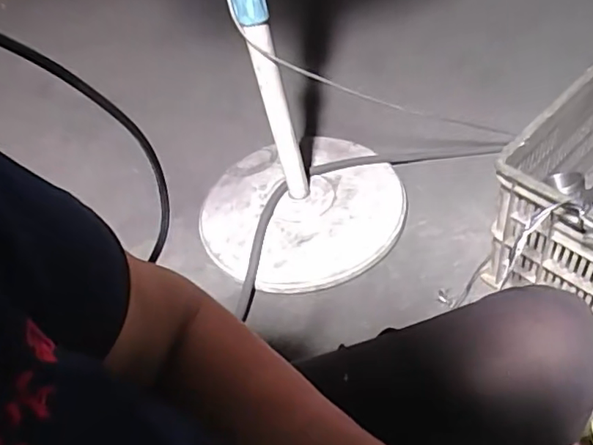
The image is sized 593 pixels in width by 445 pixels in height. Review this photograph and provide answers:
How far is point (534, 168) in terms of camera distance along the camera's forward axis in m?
0.815

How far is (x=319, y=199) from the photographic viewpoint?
1.037 metres

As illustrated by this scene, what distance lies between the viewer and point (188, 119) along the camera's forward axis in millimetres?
1429

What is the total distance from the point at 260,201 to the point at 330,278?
20.6 centimetres

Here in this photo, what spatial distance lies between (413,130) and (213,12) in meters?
0.467

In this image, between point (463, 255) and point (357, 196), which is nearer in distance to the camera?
point (463, 255)

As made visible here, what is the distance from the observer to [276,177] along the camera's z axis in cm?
108.8

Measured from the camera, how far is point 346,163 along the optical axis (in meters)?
1.101

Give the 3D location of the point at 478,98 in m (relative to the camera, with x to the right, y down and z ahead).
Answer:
(0.500, -0.337, 1.508)

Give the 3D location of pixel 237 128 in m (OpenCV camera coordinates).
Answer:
(-0.129, -0.215, 1.373)

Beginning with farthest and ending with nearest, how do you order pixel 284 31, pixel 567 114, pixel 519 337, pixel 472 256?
pixel 284 31 > pixel 472 256 > pixel 567 114 > pixel 519 337

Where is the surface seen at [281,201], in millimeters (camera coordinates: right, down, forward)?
(-22, -35, 1042)

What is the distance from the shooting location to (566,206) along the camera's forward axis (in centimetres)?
66.8

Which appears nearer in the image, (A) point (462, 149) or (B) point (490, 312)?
(B) point (490, 312)

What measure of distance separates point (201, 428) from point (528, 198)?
598 millimetres

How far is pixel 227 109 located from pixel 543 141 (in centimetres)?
77.7

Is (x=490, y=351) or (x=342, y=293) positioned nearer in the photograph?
(x=490, y=351)

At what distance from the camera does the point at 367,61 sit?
59.98 inches

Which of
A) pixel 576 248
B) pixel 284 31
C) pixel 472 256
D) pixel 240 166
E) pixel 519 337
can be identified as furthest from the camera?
pixel 284 31

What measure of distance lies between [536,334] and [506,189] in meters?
0.417

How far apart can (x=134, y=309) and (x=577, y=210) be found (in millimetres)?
562

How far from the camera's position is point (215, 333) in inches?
12.78

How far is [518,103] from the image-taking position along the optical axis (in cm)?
148.2
